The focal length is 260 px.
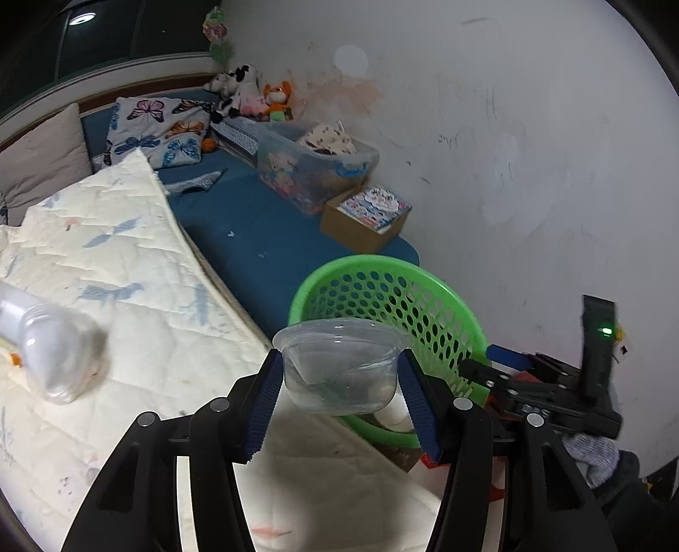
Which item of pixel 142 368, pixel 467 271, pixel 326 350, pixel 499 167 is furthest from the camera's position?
pixel 467 271

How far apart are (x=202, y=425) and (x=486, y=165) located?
0.885 meters

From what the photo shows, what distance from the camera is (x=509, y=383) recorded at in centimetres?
16.3

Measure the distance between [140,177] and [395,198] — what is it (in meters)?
0.827

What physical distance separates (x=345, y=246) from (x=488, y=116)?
0.641 meters

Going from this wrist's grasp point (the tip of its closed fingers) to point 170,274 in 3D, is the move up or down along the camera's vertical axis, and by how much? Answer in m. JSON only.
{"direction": "up", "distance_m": 0.050}

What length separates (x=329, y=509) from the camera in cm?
13.2

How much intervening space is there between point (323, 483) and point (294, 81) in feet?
4.736

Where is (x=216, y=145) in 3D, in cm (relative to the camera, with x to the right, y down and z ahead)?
(-67.7, -79.2, 117.5)

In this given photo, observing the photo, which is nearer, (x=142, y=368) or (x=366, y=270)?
(x=142, y=368)

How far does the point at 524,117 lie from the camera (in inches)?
19.31

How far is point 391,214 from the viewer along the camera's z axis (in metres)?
0.854

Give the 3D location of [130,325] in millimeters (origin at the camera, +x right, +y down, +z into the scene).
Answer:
(-186, 32, 178)

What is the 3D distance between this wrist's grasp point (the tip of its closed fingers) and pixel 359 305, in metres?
0.305

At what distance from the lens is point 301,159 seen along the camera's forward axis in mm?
782

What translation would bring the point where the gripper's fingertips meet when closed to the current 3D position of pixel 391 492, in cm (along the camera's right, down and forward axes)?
(4.0, 11.6, 1.8)

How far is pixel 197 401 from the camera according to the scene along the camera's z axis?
0.525 ft

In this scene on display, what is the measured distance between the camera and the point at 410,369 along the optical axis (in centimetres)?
10.2

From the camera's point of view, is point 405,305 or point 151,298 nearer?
point 151,298

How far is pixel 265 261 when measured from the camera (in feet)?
2.324

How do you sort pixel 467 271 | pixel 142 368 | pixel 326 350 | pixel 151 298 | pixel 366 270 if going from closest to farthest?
pixel 326 350 < pixel 142 368 < pixel 151 298 < pixel 366 270 < pixel 467 271

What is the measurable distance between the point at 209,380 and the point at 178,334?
50 millimetres

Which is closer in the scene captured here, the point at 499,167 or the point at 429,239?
the point at 499,167

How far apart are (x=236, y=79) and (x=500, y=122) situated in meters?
1.322

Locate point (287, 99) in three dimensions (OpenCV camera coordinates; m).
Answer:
(-0.256, -0.959, 1.048)

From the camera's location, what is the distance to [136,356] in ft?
0.534

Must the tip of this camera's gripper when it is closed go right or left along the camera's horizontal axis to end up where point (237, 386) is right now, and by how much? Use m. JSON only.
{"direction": "left", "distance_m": 0.038}
